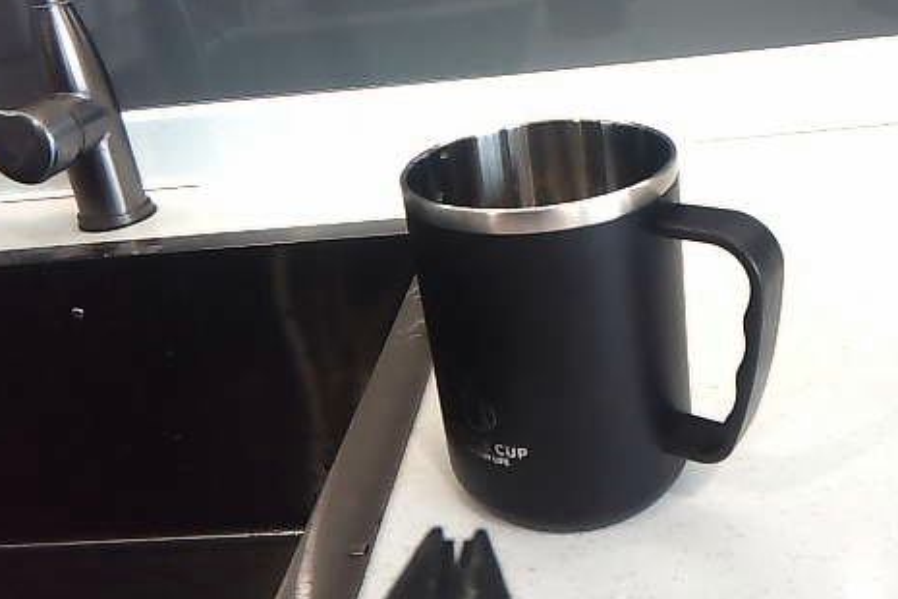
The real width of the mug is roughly 105 millimeters.
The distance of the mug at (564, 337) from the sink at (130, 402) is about 397 millimeters.
